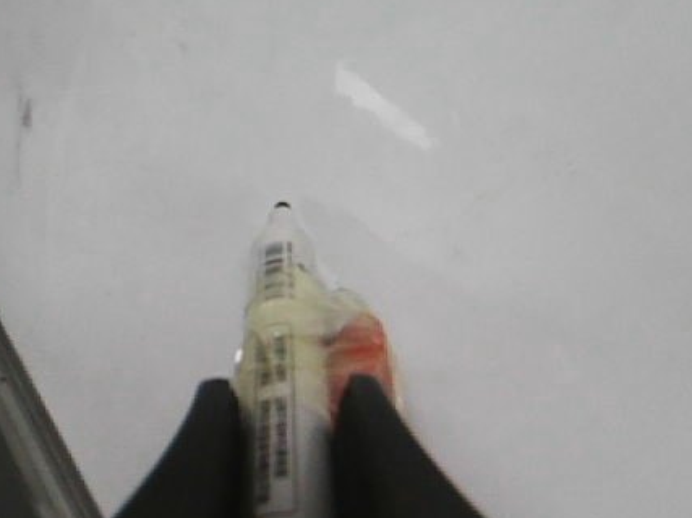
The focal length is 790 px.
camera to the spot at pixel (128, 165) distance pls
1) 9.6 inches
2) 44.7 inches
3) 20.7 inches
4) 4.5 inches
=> 1
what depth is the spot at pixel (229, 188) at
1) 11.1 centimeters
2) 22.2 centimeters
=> 2
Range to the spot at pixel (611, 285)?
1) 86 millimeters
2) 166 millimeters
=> 2
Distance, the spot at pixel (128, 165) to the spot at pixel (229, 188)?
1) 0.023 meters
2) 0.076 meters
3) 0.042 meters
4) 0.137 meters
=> 3
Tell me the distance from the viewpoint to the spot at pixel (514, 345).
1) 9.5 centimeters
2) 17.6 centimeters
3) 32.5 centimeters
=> 2
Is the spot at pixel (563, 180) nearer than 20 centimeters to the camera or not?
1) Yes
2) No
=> 1
